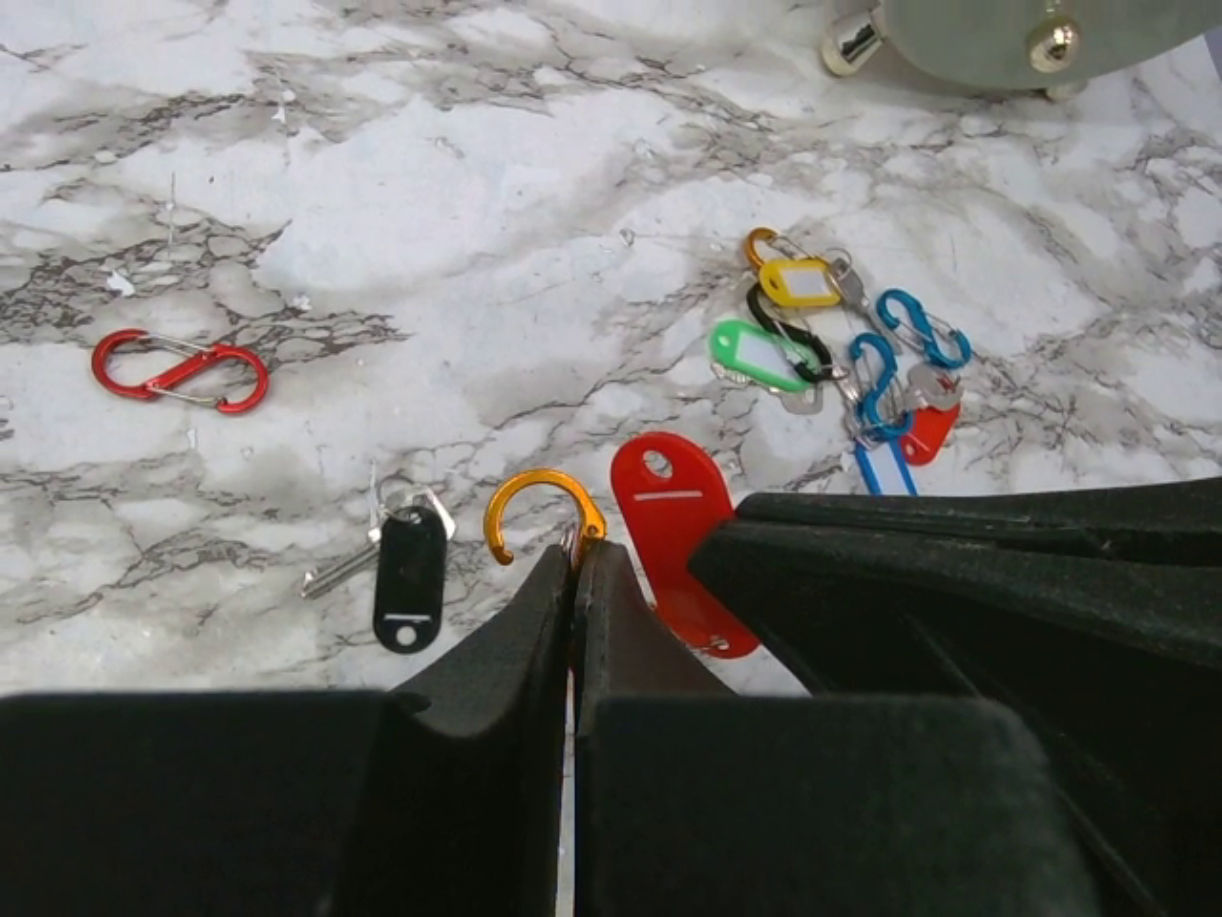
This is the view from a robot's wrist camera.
Q1. I need the length of the black oblong plastic tag at (409, 593). Give it in centimeters.
A1. 4.8cm

Q2. How far is the red tag at (673, 501) away from the red S-clip at (201, 358) in centimeters?
A2. 18.4cm

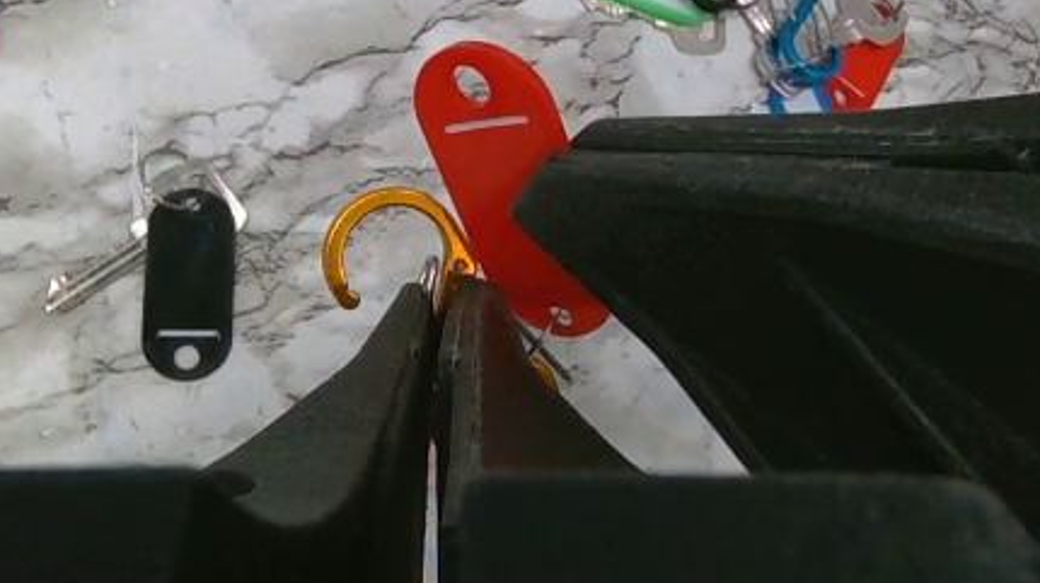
Q3. How far is the black oblong plastic tag at (189, 228) away from the red tag at (487, 107) in centimeters?
A3. 13.9cm

